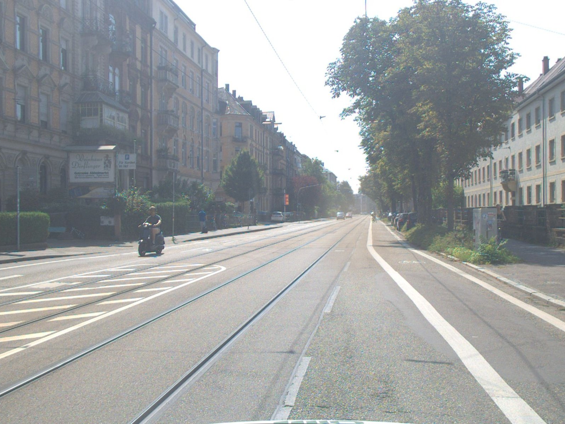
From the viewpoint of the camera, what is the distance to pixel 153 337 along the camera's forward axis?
278 inches

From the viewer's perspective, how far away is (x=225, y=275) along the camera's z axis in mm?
13959

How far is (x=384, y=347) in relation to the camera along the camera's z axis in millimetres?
6419

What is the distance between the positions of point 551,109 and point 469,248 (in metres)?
28.2

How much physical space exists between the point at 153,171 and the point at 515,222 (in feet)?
101

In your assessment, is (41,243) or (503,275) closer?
(503,275)

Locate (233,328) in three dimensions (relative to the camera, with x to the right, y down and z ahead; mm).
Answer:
(-638, 1451, 7480)

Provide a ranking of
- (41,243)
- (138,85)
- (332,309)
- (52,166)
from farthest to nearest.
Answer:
1. (138,85)
2. (52,166)
3. (41,243)
4. (332,309)

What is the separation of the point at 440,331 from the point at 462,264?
9.84 meters

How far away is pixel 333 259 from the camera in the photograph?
18060 mm

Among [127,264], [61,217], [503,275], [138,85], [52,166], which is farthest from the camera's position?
[138,85]

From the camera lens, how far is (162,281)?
12815 mm

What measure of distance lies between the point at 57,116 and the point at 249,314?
30.0 m

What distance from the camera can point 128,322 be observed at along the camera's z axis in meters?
8.10

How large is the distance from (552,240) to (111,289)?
58.7ft

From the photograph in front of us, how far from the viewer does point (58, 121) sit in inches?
1372

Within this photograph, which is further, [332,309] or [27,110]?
[27,110]

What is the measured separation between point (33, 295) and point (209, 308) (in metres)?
3.98

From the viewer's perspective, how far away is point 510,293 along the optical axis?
10956mm

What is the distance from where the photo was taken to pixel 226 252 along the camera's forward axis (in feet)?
72.0

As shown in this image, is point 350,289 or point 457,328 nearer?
point 457,328

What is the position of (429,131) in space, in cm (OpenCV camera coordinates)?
(640, -333, 2472)

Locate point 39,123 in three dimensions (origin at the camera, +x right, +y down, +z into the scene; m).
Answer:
(-13.93, -4.84, 32.85)
